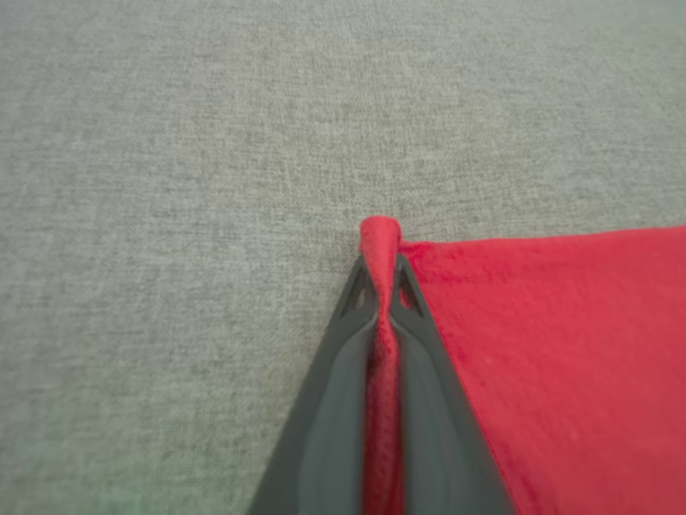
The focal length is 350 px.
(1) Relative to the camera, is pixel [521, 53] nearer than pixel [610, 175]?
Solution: no
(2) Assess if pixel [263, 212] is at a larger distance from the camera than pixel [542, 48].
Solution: no
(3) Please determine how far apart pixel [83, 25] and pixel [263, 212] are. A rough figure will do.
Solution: 4 inches
